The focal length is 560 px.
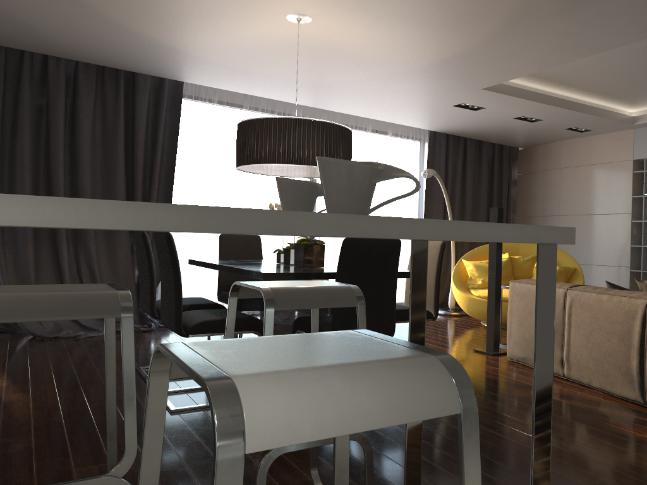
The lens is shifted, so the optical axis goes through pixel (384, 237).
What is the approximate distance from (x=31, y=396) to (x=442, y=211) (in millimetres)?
5771

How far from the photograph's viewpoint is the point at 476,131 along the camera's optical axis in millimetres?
7686

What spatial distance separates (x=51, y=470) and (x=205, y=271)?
4169mm

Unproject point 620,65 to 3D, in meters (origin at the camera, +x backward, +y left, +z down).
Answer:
(-5.29, -2.25, -1.64)

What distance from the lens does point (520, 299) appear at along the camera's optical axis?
4368 millimetres

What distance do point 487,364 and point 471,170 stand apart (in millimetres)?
4511

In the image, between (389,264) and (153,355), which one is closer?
(153,355)

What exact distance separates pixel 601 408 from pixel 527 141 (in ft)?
18.8

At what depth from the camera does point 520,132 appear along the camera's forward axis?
7.72 m

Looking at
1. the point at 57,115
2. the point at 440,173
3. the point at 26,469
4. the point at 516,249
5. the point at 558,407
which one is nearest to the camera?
the point at 26,469

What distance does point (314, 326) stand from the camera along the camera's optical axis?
2.11 metres

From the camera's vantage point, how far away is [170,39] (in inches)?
174

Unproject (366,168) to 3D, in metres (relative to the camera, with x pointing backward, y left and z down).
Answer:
(-1.13, 0.04, -0.14)

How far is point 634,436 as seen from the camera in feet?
9.26

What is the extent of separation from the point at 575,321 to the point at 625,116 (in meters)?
4.10

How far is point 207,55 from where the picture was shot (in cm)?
479

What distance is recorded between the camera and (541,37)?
414 cm

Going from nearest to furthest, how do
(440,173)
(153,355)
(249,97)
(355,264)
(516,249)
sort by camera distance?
1. (153,355)
2. (355,264)
3. (249,97)
4. (516,249)
5. (440,173)

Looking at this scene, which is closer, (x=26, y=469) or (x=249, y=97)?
(x=26, y=469)

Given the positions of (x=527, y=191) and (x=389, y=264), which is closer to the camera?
(x=389, y=264)

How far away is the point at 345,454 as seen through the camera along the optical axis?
1.02 meters

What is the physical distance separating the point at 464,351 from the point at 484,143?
4.53 metres

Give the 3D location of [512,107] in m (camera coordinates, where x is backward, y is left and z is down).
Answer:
(-6.27, -1.45, -1.47)
